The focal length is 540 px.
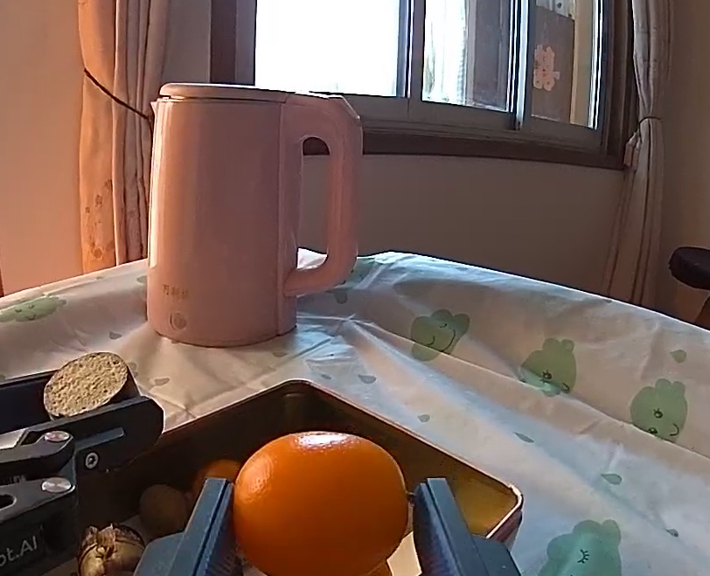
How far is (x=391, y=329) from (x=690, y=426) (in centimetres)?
25.4

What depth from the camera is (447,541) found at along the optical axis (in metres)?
0.090

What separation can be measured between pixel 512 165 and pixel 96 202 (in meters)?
1.286

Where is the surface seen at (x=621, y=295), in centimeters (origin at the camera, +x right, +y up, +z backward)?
(117.2, -0.7, -216.1)

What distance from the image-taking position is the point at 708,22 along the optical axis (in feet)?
6.056

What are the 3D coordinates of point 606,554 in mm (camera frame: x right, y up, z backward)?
(131, -130, -227)

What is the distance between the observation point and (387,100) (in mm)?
1428

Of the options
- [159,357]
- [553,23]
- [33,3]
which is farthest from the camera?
[553,23]

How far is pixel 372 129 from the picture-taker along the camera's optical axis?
1.353 meters

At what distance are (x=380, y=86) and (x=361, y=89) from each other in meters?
0.067

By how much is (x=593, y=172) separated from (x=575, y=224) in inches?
9.05

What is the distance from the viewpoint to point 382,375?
1.300ft

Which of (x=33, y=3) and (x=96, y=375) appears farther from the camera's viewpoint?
(x=33, y=3)

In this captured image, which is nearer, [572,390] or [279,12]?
[572,390]

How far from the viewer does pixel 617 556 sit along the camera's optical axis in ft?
0.738

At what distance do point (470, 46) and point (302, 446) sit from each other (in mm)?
1782

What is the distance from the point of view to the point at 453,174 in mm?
1557

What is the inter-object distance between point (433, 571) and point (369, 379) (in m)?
0.301

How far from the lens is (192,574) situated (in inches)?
3.06

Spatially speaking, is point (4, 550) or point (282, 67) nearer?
point (4, 550)

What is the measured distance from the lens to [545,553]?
0.230 m

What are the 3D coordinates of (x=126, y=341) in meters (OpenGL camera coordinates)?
(-0.196, -0.043, -0.430)

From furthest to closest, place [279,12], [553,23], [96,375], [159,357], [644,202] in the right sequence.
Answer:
[644,202], [553,23], [279,12], [159,357], [96,375]
